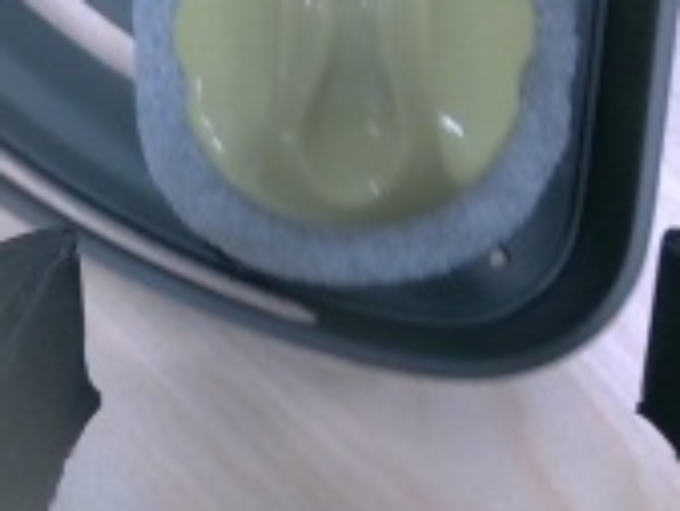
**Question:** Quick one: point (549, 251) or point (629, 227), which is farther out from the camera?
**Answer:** point (549, 251)

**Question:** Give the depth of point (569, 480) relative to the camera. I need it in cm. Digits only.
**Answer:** 19.3

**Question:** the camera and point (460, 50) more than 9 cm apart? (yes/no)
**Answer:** yes

